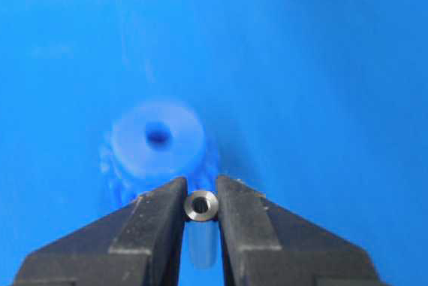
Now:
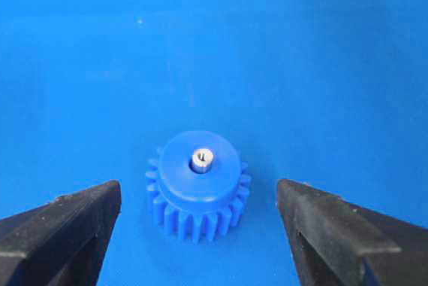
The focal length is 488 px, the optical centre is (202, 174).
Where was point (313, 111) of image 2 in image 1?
[283, 83]
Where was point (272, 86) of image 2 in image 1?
[238, 59]
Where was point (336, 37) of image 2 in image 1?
[304, 7]
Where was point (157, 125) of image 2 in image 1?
[114, 104]
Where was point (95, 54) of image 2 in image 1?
[45, 33]
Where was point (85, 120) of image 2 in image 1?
[35, 102]
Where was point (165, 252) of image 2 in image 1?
hidden
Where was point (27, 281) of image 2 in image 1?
on the gripper
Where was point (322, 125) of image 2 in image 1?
[293, 97]
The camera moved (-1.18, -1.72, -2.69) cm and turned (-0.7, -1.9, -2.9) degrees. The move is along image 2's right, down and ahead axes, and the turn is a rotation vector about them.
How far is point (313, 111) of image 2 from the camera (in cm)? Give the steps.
Match in image 1: (283, 83)
Lens distortion: small
With the camera's turn undone = (283, 83) rotated by (0.7, 1.9, 2.9) degrees = (305, 81)
Parallax in y = 81 - 111 = -30 px
Pixels from centre = 81 - 174 = -93 px
Depth = (focal length * move down - pixels from centre * move ahead) / parallax = (488 * (-1.72) - (-93) * (-2.69)) / (-30) = (-839.36 - 250.17) / (-30) = -1089.53 / (-30) = 36.3 cm
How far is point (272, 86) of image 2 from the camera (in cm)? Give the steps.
Match in image 1: (238, 59)
Lens distortion: small
With the camera's turn undone = (238, 59) rotated by (0.7, 1.9, 2.9) degrees = (260, 55)
Parallax in y = 55 - 86 = -31 px
Pixels from centre = 55 - 174 = -119 px
Depth = (focal length * move down - pixels from centre * move ahead) / parallax = (488 * (-1.72) - (-119) * (-2.69)) / (-31) = (-839.36 - 320.11) / (-31) = -1159.47 / (-31) = 37.4 cm
